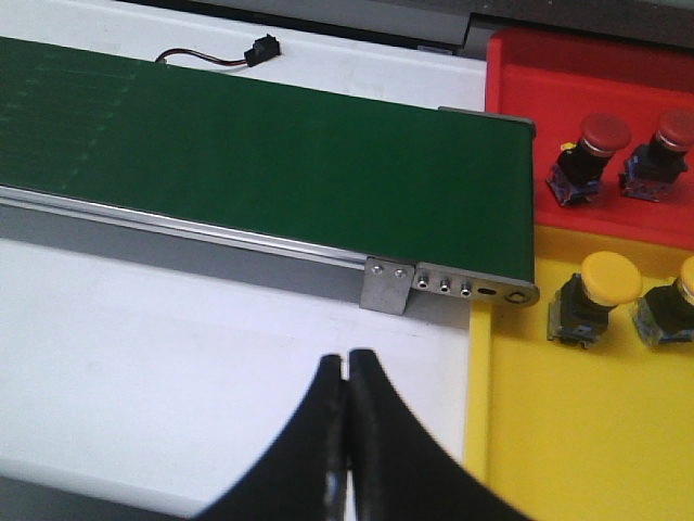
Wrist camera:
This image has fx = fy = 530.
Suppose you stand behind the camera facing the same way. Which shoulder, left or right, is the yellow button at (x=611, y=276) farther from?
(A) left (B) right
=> A
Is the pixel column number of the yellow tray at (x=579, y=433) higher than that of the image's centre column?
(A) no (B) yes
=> B
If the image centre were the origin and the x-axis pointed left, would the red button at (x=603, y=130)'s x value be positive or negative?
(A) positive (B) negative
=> B
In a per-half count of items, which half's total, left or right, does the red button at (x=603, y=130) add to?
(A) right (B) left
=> A
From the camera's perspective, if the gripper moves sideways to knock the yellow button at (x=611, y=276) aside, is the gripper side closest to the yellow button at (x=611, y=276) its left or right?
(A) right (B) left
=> A
